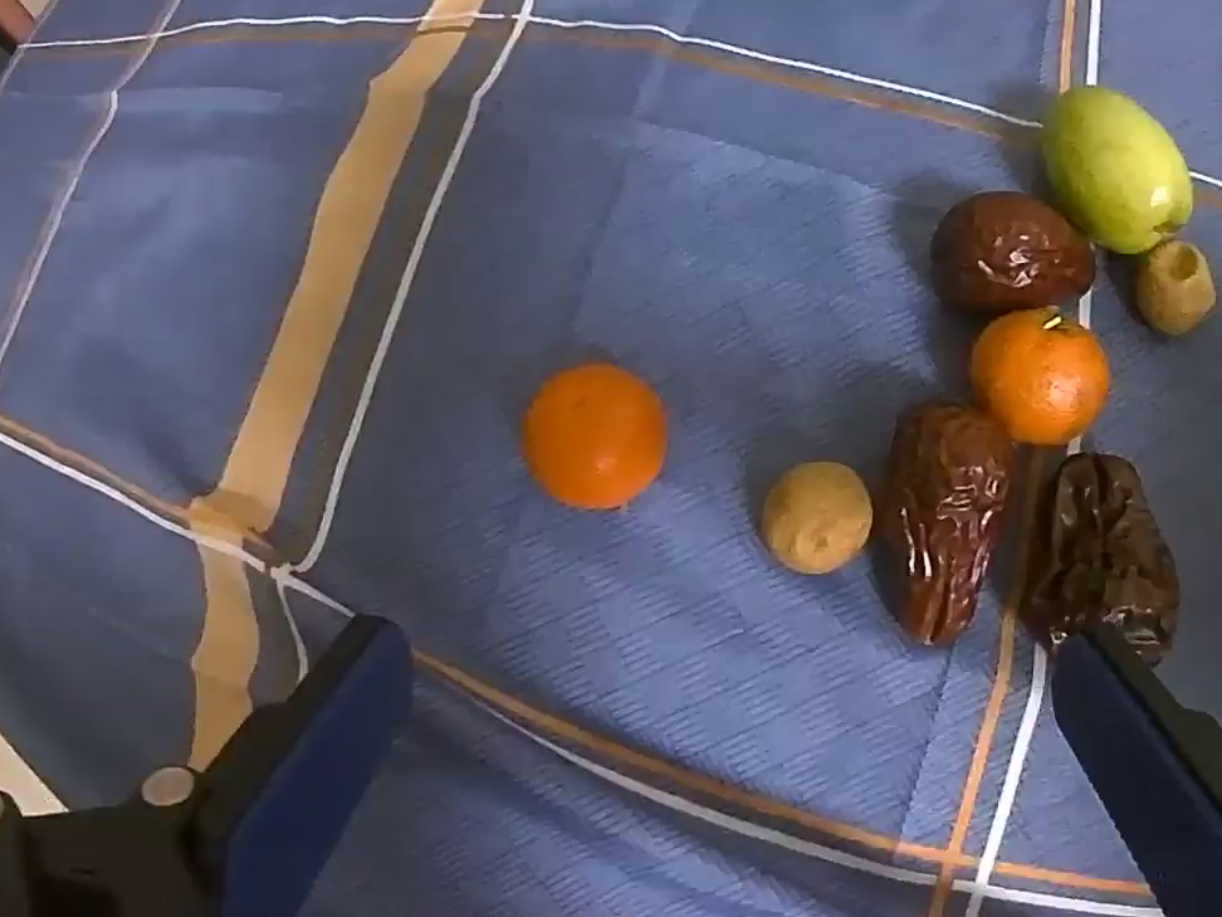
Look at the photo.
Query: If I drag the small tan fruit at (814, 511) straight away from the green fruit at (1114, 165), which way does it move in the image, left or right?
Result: Left.
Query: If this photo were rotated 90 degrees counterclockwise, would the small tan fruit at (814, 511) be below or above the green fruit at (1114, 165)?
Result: Below.
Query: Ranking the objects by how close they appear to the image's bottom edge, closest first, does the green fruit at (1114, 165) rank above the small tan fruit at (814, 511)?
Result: No.
